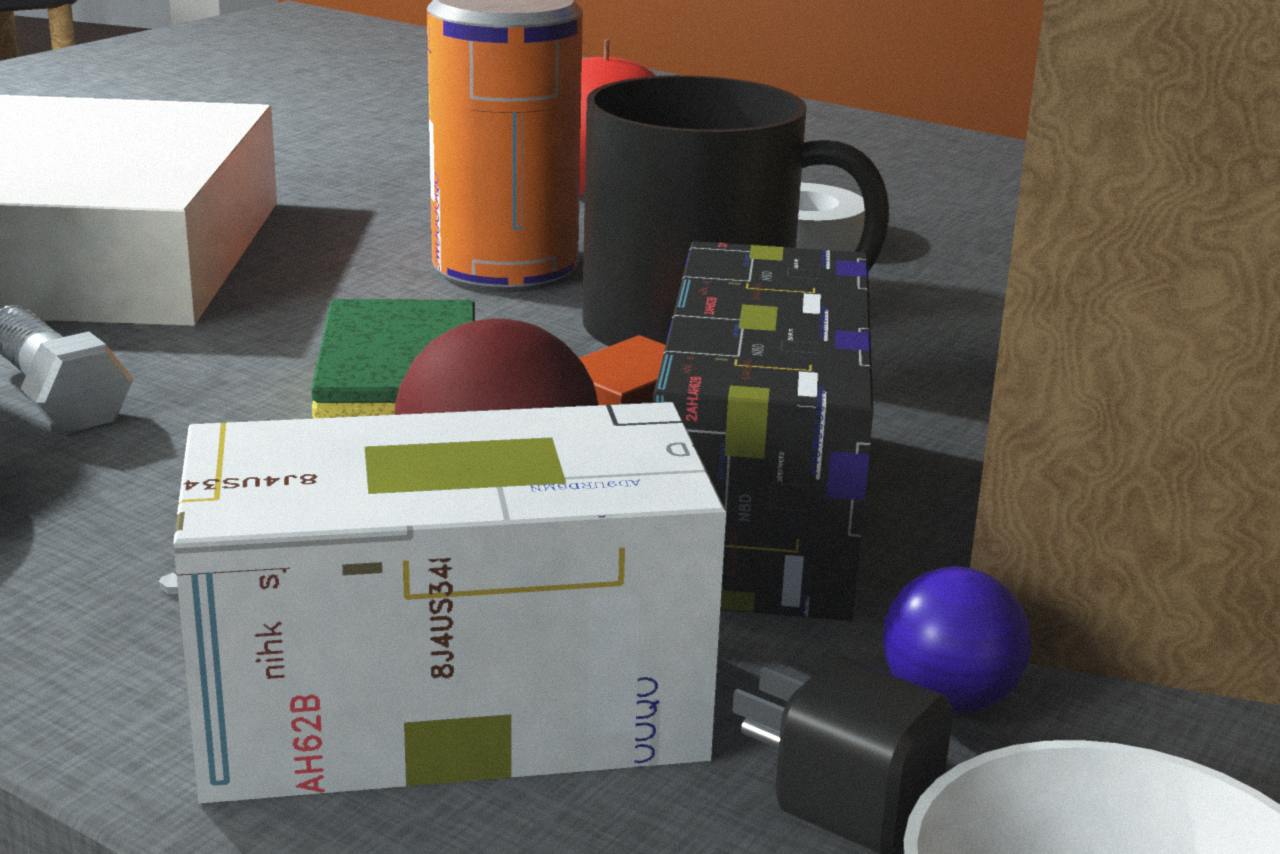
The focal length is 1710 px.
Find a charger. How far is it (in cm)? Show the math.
Location: (851, 747)
Edges: (734, 695), (932, 783)
Apparent size = √((932 - 734)² + (783 - 695)²) = 217 px
True size ≈ 5.3 cm
Depth = focal length × true size / apparent size = 1710 × 5.3 / 217 = 41.8 cm
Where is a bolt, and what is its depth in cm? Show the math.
Location: (64, 372)
Edges: (26, 393), (92, 334)
Apparent size = √((92 - 26)² + (393 - 334)²) = 89 px
True size ≈ 3.1 cm
Depth = focal length × true size / apparent size = 1710 × 3.1 / 89 = 59.6 cm
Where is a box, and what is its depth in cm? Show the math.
Location: (446, 598)
Edges: (180, 615), (721, 570)
Apparent size = √((721 - 180)² + (615 - 570)²) = 543 px
True size ≈ 13.0 cm
Depth = focal length × true size / apparent size = 1710 × 13.0 / 543 = 40.9 cm
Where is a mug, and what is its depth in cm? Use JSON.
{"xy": [694, 188], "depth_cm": 65.8}
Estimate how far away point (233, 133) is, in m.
0.785
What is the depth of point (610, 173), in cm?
67.1
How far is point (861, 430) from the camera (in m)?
0.486
